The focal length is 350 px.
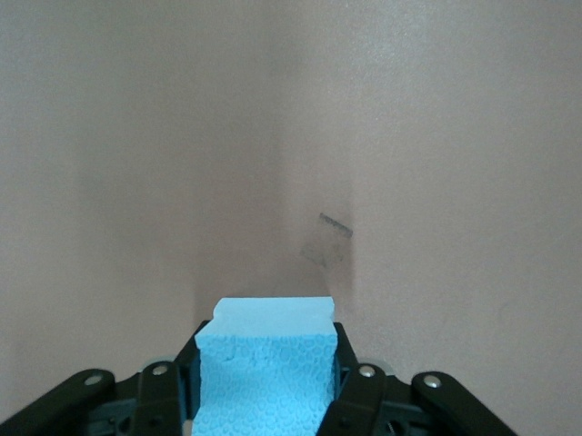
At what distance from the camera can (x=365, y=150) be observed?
0.183 m

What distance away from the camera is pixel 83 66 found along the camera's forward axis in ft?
0.612

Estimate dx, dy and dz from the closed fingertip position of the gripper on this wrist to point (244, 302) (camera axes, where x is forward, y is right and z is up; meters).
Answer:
(0.012, -0.014, 0.022)

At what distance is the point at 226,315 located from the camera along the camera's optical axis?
0.156m

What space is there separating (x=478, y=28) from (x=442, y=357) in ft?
0.567

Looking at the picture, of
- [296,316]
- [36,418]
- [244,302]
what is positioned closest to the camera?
[36,418]

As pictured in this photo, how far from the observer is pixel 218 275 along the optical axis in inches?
7.35

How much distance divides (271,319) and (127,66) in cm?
15.1

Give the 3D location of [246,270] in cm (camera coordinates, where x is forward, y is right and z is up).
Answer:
(18.6, -2.5, -2.6)

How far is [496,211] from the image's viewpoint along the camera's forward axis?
0.182 meters

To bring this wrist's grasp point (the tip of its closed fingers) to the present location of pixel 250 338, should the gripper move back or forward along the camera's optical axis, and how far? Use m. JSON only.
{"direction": "back", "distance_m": 0.034}

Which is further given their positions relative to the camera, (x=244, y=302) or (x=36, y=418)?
(x=244, y=302)

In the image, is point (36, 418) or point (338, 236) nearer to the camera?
point (36, 418)

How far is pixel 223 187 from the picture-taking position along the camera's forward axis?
18.6 cm

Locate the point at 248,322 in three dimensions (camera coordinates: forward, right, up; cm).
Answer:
(14.7, -1.9, -4.2)

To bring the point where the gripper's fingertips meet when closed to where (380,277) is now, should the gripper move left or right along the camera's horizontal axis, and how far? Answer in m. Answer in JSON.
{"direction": "right", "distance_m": 0.056}

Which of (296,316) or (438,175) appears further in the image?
(438,175)

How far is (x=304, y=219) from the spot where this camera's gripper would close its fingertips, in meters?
0.069

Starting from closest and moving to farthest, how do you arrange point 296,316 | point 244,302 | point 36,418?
point 36,418 < point 296,316 < point 244,302

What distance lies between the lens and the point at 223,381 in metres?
0.129

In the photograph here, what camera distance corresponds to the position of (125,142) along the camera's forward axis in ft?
0.612

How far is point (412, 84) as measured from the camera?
0.182 m

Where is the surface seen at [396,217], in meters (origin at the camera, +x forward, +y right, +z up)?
(0.184, 0.053, 0.002)

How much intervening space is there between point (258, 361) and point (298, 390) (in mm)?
18

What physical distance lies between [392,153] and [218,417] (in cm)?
14.4

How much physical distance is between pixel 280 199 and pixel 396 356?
10.3cm

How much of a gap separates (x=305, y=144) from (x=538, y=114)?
0.122 meters
